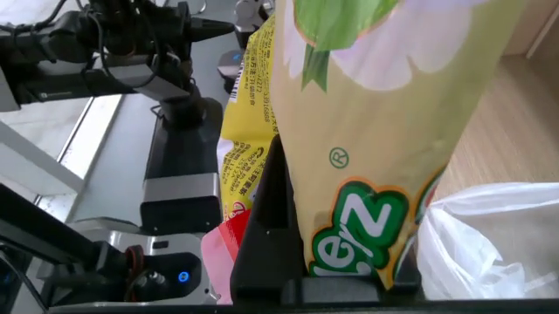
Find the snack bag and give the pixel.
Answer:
(376, 131)

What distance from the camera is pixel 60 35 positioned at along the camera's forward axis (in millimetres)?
407

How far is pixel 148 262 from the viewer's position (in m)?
0.42

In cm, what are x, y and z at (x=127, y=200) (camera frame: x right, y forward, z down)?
(-73.1, 136.8, 21.4)

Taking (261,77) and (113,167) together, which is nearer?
(261,77)

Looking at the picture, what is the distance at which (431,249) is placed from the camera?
386mm

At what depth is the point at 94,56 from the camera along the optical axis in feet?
1.52

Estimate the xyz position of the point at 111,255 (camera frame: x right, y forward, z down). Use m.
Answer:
(-0.208, 0.350, 0.124)

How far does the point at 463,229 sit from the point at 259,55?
39.1 cm

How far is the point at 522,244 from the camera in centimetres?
43.2

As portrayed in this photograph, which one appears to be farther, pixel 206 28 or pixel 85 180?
pixel 85 180

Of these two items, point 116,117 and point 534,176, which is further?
point 116,117

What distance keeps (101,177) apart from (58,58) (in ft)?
4.03

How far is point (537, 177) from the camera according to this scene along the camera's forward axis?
494 millimetres

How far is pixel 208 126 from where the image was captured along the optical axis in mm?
592

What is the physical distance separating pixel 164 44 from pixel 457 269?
0.52 metres

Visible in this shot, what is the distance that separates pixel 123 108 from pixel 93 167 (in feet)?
1.46

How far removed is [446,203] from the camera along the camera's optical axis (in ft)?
1.28
